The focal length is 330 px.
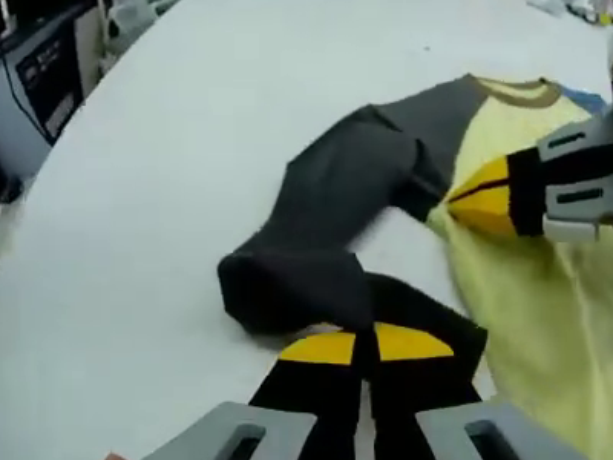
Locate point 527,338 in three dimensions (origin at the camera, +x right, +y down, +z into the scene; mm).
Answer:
(114, 64, 139)

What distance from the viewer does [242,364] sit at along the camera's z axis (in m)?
0.16

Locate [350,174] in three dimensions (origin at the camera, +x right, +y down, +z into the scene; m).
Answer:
(0.028, -0.036, 0.210)

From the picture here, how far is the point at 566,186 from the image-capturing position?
13.1cm

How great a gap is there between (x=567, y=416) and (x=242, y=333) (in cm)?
17.9

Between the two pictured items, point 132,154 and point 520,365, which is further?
point 132,154

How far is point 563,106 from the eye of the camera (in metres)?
0.26

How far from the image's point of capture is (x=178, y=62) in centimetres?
38.5

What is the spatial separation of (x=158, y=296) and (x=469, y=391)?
0.571ft

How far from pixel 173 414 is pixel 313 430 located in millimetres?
122

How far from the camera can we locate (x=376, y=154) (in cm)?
21.5

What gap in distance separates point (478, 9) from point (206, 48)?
1.901 feet

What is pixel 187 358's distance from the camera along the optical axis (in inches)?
6.32

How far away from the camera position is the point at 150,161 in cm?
25.7

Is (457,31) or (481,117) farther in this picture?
(457,31)

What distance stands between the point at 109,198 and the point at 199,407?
179 millimetres

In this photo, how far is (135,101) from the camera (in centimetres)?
32.8

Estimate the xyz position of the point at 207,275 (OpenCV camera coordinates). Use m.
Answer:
(-0.060, 0.028, 0.191)

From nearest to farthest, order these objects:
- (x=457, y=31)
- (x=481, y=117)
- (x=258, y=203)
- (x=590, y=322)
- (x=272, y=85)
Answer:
(x=590, y=322), (x=258, y=203), (x=481, y=117), (x=272, y=85), (x=457, y=31)

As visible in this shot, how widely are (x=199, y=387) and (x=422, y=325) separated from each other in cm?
11.5

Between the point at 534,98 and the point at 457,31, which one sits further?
the point at 457,31

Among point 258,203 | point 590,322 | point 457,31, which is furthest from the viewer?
point 457,31

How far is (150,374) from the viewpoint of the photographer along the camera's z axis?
154 mm
